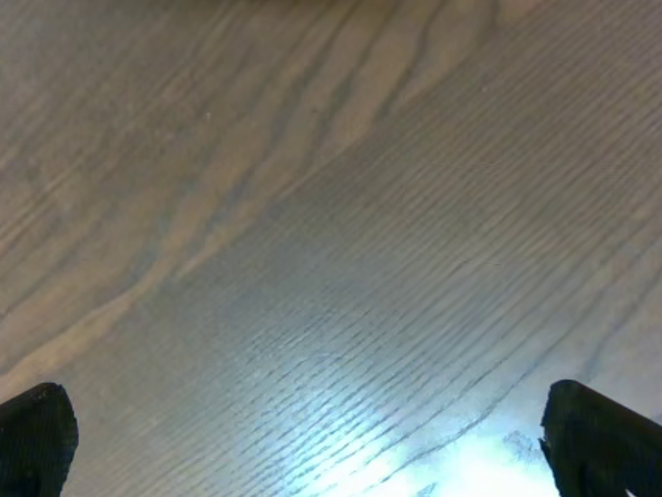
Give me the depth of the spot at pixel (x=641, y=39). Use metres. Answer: Roughly 0.257 metres from the viewpoint.
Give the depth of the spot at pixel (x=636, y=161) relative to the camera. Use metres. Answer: About 0.265 metres.
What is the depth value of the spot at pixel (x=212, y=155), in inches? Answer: It's roughly 10.7 inches from the lens.
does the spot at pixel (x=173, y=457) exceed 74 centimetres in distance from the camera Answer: No
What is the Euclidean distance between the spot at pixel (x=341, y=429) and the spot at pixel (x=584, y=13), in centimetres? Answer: Looks like 25.5 centimetres.
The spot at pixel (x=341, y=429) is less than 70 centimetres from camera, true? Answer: Yes
